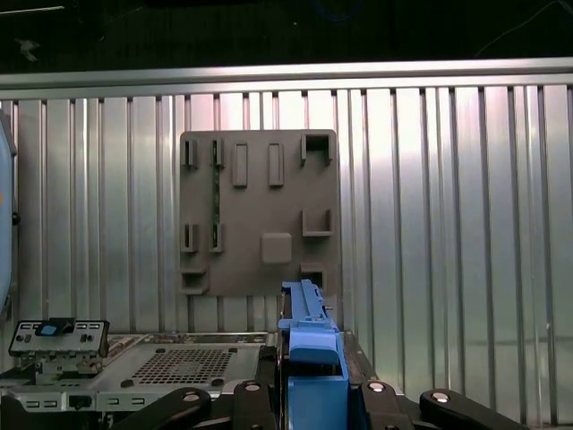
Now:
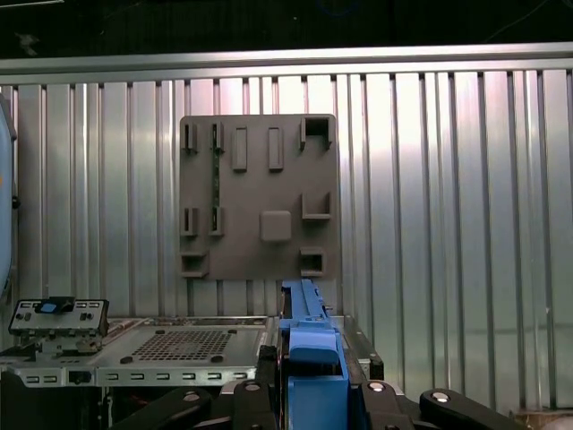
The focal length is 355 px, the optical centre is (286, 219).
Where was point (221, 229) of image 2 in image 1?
[221, 246]
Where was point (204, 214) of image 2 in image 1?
[204, 230]
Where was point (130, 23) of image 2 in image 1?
[130, 29]
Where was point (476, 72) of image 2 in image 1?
[477, 87]
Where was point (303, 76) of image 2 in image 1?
[304, 91]
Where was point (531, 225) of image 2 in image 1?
[531, 240]
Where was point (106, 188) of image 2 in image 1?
[107, 203]
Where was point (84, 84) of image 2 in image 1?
[84, 99]
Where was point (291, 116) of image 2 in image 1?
[291, 132]
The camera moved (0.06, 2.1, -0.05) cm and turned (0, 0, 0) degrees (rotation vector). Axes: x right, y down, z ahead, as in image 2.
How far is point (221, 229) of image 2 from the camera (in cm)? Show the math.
In image 1: (221, 246)
Lens distortion: small
Without the rotation = (221, 246) rotated by (0, 0, 0) degrees = (221, 246)
Disparity in y = 246 - 229 = 17 px
Pixels from centre = 246 - 219 = 27 px
Depth = (focal length * move down - pixels from centre * move ahead) / disparity = (355 * 2.1 - 27 * (-0.05)) / 17 = (745.5 - (-1.35)) / 17 = 746.85 / 17 = 43.9 cm
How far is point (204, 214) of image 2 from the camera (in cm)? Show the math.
In image 1: (204, 230)
Lens distortion: small
Without the rotation = (204, 230) rotated by (0, 0, 0) degrees = (204, 230)
Disparity in y = 230 - 214 = 16 px
Pixels from centre = 230 - 219 = 11 px
Depth = (focal length * move down - pixels from centre * move ahead) / disparity = (355 * 2.1 - 11 * (-0.05)) / 16 = (745.5 - (-0.55)) / 16 = 746.05 / 16 = 46.6 cm
